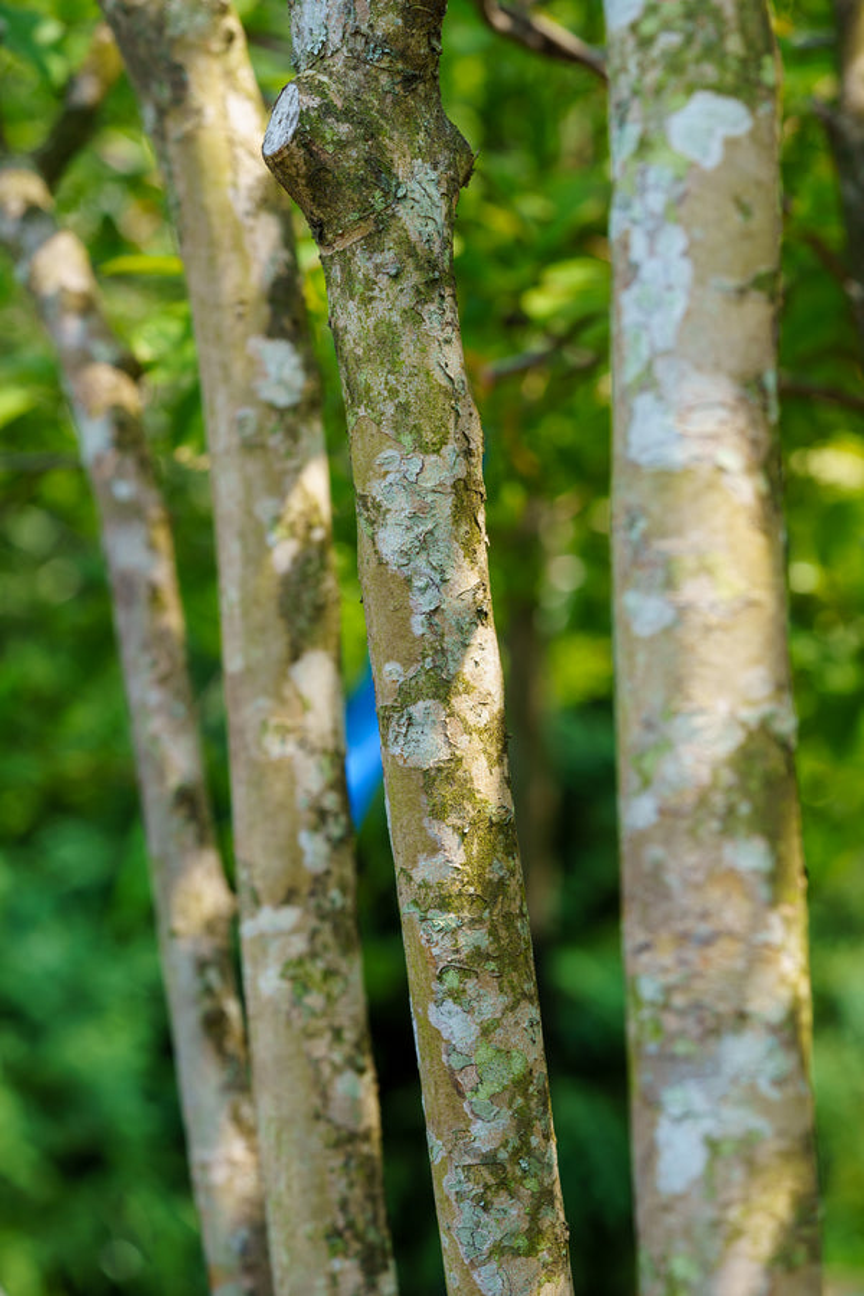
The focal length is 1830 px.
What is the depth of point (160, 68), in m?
0.996
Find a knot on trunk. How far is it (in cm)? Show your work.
Position in the image: (366, 159)
Opposite edges: (268, 126), (458, 190)
Apparent span = √((458 - 268)² + (190 - 126)²) = 200 px
Physical span ≈ 7.8 cm
Distance from the camera = focal length · physical span / apparent span = 1830 · 7.8 / 200 = 71.4 cm
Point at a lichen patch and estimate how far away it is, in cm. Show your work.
Position in the image: (707, 127)
Opposite edges: (674, 149), (745, 104)
Apparent span = √((745 - 674)² + (149 - 104)²) = 84 px
Physical span ≈ 4.1 cm
Distance from the camera = focal length · physical span / apparent span = 1830 · 4.1 / 84 = 89.3 cm
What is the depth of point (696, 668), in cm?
87.7
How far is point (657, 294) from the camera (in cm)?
89.5
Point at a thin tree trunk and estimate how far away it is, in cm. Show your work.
Position in the image: (426, 615)
Opposite edges: (356, 10), (507, 1290)
Apparent span = √((507 - 356)² + (1290 - 10)²) = 1289 px
Physical span ≈ 50.7 cm
Distance from the camera = focal length · physical span / apparent span = 1830 · 50.7 / 1289 = 72.0 cm
